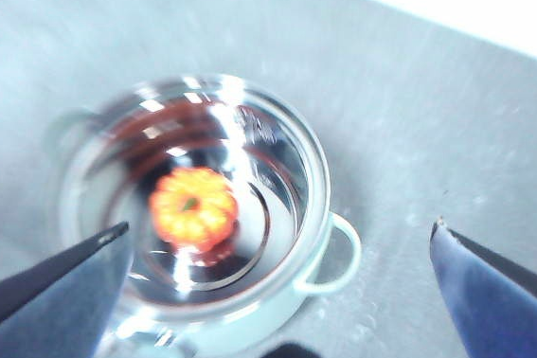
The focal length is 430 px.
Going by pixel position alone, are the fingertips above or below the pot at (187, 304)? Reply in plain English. In the photo, the fingertips are above the pot at (187, 304).
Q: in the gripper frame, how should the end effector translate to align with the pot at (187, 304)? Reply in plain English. Shift it 69mm to the left and 145mm down.
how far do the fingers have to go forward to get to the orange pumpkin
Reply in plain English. 221mm in the pointing direction.
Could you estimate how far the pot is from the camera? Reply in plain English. Maybe 313mm.
